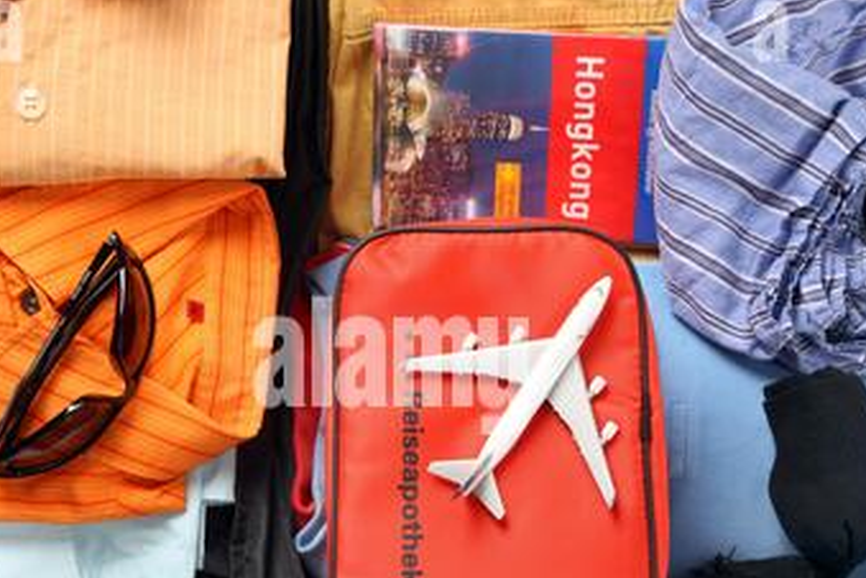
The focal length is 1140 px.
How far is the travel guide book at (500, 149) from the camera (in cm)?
81.6
